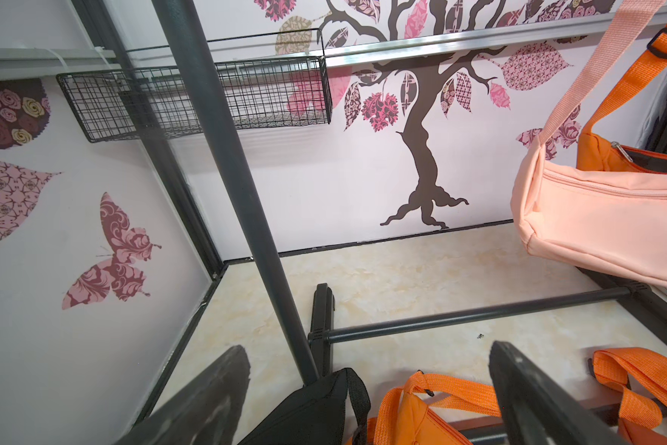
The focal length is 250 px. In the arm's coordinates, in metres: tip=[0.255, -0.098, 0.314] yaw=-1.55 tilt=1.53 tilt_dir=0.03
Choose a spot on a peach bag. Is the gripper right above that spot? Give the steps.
Peach bag: at (610, 222)
Going straight down, the gripper lands: below the image
Error right in the image ≈ 0.252 m
Error up in the image ≈ 0.170 m
Image right, in the arm's axes = (cos(yaw), sin(yaw)) = (cos(-1.55), sin(-1.55)) = (0.021, -1.000)
Image up, in the arm's axes = (-sin(yaw), cos(yaw)) = (1.000, 0.021)
Move = error right × image right + error up × image up = 0.252 × (0.021, -1.000) + 0.170 × (1.000, 0.021) = (0.175, -0.248) m
Target = tip + move = (0.255, -0.098) + (0.175, -0.248) = (0.430, -0.346) m
Length of the move = √(0.175² + (-0.248)²) = 0.304 m
Lined up (within 0.02 m)? 0.304 ≥ 0.02, so no
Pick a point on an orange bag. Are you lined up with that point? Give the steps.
Orange bag: at (603, 155)
Going straight down, the gripper lands: below the image
Error right in the image ≈ 0.298 m
Error up in the image ≈ 0.255 m
Image right, in the arm's axes = (cos(yaw), sin(yaw)) = (cos(-1.55), sin(-1.55)) = (0.021, -1.000)
Image up, in the arm's axes = (-sin(yaw), cos(yaw)) = (1.000, 0.021)
Move = error right × image right + error up × image up = 0.298 × (0.021, -1.000) + 0.255 × (1.000, 0.021) = (0.261, -0.293) m
Target = tip + move = (0.255, -0.098) + (0.261, -0.293) = (0.516, -0.391) m
Length of the move = √(0.261² + (-0.293)²) = 0.392 m
Lined up (within 0.02 m)? 0.392 ≥ 0.02, so no
